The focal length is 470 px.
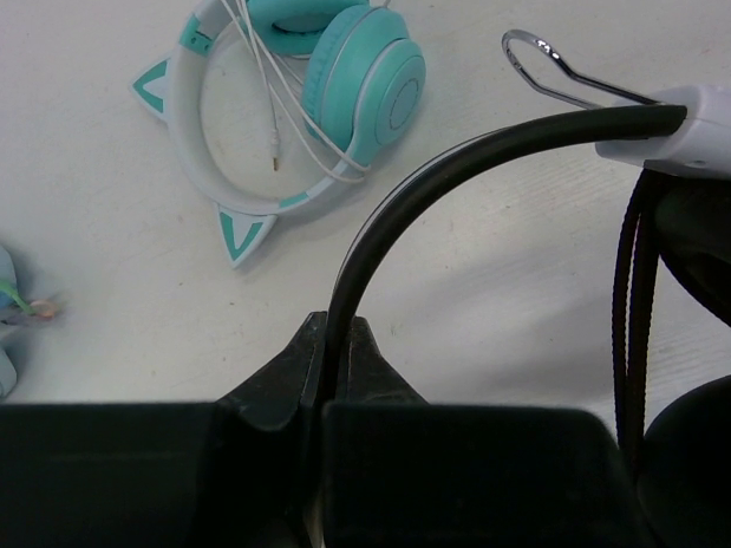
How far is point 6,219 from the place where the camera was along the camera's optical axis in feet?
1.33

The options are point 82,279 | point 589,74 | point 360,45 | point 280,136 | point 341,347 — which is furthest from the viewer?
point 82,279

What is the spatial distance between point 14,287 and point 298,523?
1.276 ft

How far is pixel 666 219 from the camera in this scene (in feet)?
0.44

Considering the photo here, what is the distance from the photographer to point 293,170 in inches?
13.68

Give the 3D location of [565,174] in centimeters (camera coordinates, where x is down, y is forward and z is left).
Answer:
(-6.6, 30.7, -13.2)

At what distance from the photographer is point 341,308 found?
11.7 cm

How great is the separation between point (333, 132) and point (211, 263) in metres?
0.15

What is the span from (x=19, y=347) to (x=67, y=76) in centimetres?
24.2

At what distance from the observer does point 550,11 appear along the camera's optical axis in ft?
1.03

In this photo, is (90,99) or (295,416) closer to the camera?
(295,416)

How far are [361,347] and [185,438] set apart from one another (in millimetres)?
78

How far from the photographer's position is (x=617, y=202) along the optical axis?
30.0 centimetres

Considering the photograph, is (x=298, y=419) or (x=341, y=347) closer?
(x=298, y=419)

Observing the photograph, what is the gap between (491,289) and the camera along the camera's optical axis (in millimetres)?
315

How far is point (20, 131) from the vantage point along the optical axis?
40.5 centimetres

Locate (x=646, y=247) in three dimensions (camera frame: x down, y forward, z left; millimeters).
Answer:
(-8, 147, -89)
